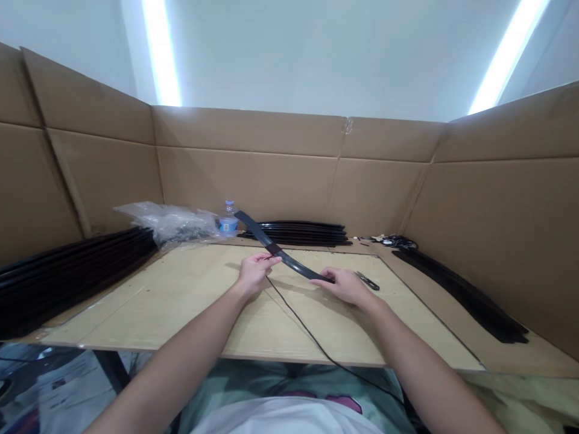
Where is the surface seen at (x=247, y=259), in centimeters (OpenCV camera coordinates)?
(-10.2, 13.7, 45.4)

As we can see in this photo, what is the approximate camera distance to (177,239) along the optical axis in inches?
26.55

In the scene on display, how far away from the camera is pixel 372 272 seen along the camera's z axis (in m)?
0.60

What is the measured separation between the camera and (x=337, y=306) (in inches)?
17.08

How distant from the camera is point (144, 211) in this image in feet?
2.15

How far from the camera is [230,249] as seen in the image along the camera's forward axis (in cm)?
67.8

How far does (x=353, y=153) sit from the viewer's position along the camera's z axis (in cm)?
73.4

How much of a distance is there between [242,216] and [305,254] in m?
0.32

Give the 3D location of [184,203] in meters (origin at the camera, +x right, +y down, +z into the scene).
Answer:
(-0.463, -0.078, 0.821)

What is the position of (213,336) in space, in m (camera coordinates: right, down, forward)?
(-0.120, 0.250, 0.298)

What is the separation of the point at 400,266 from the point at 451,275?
0.437ft

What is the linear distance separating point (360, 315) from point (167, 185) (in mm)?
897

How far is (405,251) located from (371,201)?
0.968 ft

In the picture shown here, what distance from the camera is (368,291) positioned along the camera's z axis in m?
0.39

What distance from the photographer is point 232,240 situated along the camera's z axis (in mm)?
739

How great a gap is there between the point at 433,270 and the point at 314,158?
65.2cm

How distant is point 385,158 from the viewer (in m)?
0.75

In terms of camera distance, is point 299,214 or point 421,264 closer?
point 421,264

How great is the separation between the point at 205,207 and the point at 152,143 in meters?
0.37
